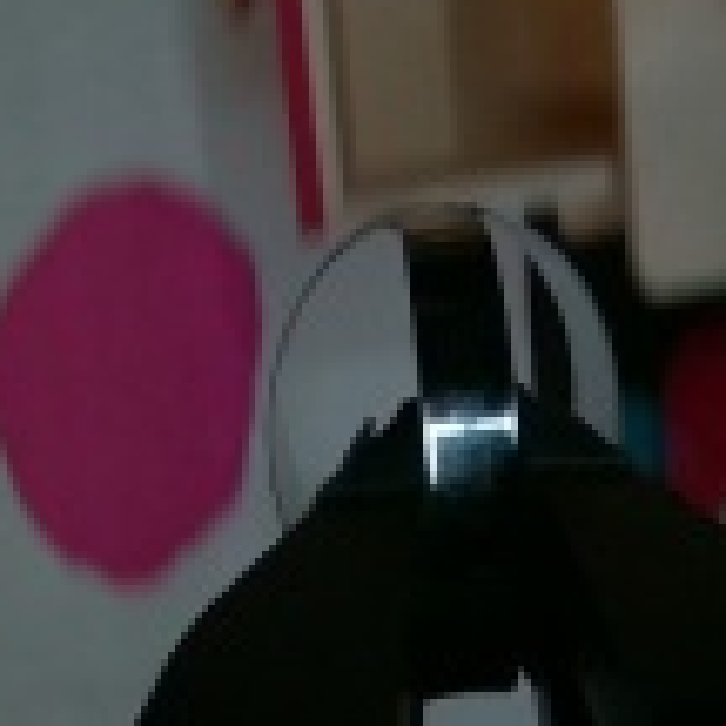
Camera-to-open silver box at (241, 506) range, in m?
This image doesn't seem to have an open silver box in it.
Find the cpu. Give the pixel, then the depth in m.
I can't see the cpu here.
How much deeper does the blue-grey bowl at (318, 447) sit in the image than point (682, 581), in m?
I can't see the blue-grey bowl here.
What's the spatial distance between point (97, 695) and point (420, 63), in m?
approximately 0.196m
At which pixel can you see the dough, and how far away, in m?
(131, 359), 0.352m
